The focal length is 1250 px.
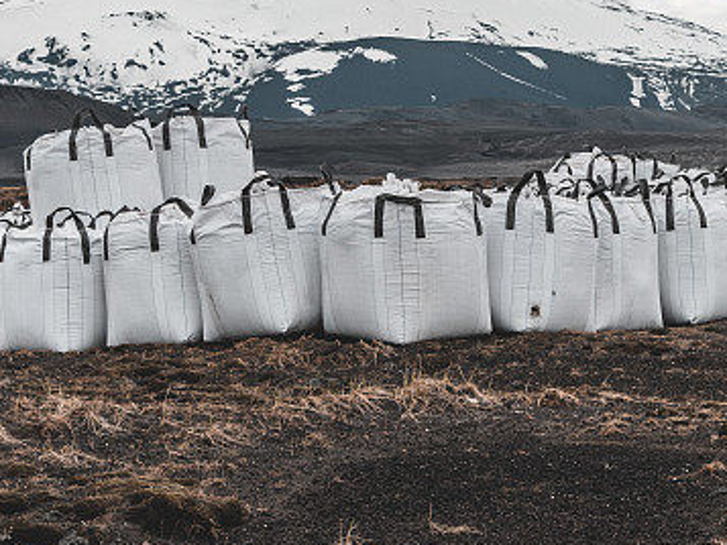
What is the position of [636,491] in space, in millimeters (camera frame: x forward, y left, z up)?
(5702, -1252, -1004)

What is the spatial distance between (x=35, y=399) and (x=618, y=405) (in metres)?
3.46

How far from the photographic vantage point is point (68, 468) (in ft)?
20.0

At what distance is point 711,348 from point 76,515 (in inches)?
228

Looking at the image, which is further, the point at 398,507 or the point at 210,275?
the point at 210,275

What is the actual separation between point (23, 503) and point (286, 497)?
1.11 metres

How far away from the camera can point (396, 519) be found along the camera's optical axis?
5355 millimetres

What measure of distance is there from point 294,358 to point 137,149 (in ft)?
11.9

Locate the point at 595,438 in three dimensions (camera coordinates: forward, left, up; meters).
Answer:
(6.72, -1.26, -0.90)

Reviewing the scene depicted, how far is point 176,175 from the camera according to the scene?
1192 cm

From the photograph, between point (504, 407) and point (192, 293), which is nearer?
point (504, 407)

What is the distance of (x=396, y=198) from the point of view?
30.0ft

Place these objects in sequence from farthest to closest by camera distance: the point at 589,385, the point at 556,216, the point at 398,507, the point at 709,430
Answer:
1. the point at 556,216
2. the point at 589,385
3. the point at 709,430
4. the point at 398,507

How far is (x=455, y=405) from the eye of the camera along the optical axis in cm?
744

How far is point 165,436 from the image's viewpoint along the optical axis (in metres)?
6.72

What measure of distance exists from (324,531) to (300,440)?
140 centimetres

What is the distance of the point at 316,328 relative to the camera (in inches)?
384

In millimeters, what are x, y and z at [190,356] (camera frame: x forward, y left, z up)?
(9152, 1238, -604)

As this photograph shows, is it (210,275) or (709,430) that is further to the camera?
(210,275)

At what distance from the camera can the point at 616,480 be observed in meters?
5.84

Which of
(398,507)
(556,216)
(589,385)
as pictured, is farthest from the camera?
(556,216)

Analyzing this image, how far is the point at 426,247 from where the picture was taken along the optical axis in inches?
364

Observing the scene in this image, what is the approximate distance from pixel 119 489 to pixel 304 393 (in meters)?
2.39
